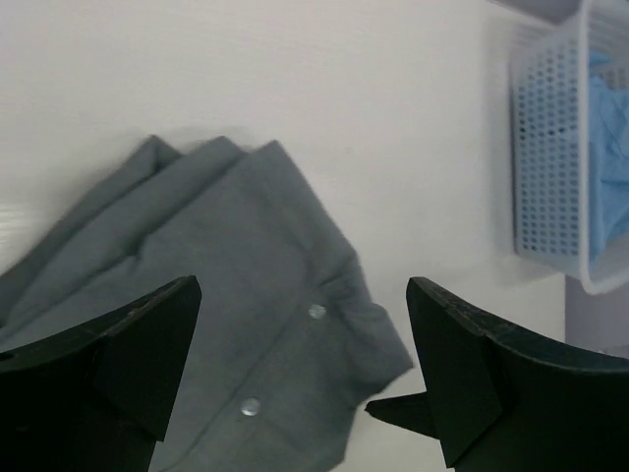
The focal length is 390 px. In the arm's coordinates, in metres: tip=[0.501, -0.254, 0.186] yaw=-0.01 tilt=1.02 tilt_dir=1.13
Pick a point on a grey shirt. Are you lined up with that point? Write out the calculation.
Grey shirt: at (226, 256)
Going straight down, the gripper lands at: (190, 263)
Gap right in the picture ≈ 0.027 m
Gap up in the picture ≈ 0.005 m
Picture right, in the arm's axes = (cos(yaw), sin(yaw)) = (cos(-0.01), sin(-0.01)) = (1.000, -0.010)
Picture up, in the arm's axes = (-sin(yaw), cos(yaw)) = (0.010, 1.000)
Move = gap right * picture right + gap up * picture up = 0.027 * (1.000, -0.010) + 0.005 * (0.010, 1.000) = (0.027, 0.005) m
Goal = tip + move = (0.501, -0.254) + (0.027, 0.005) = (0.528, -0.249) m
Length of the move = sqrt(0.027^2 + 0.005^2) = 0.027 m
Lined up (within 0.02 m)? 0.027 >= 0.02, so no
